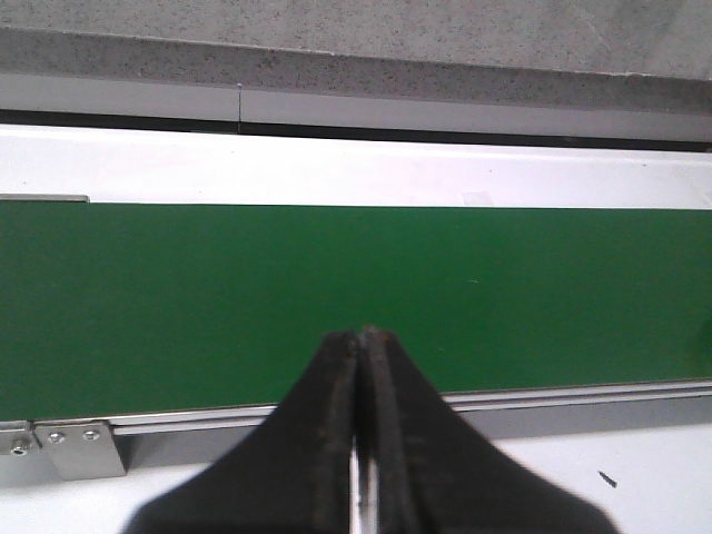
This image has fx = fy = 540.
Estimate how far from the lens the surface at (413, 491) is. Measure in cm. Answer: 6.5
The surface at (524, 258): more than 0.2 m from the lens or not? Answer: yes
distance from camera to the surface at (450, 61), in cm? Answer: 50.0
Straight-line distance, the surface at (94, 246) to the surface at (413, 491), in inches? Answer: 12.6
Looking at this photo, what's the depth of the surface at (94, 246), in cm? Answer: 33.6
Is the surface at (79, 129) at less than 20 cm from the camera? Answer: no
